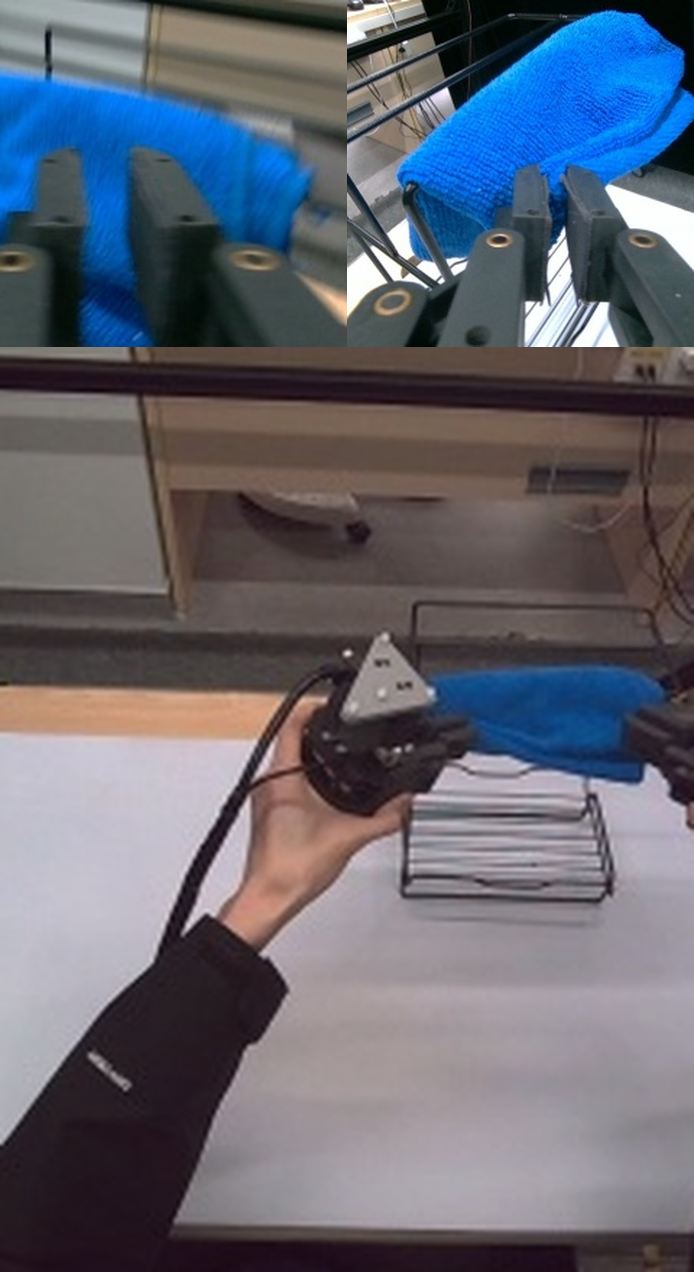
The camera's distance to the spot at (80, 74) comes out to 1.685 m.
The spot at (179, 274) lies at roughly 0.079 m from the camera.
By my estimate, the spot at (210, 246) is 0.079 m from the camera.
